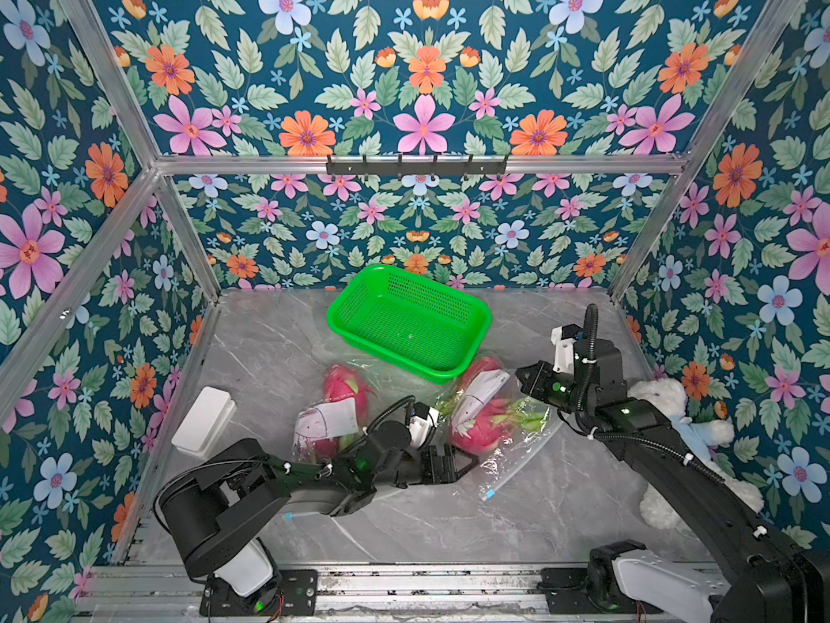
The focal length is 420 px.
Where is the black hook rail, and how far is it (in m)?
(365, 168), 0.935 m
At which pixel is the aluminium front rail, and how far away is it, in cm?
(110, 612), 73.6 cm
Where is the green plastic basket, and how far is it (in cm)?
(417, 318), 115.5 cm
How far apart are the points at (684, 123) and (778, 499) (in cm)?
75.5
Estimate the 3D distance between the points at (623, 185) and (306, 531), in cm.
104.4
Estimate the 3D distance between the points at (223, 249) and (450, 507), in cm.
86.9
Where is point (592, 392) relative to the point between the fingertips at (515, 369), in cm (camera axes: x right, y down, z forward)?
5.1, 1.4, -21.0
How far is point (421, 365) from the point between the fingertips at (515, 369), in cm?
21.8
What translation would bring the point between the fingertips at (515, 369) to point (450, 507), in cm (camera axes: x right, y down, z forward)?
-12.4, 28.0, 2.6
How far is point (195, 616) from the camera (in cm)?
72.3
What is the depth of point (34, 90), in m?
0.659
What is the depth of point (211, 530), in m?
0.442
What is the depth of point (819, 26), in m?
0.677
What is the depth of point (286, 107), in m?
0.855
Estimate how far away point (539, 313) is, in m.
1.175
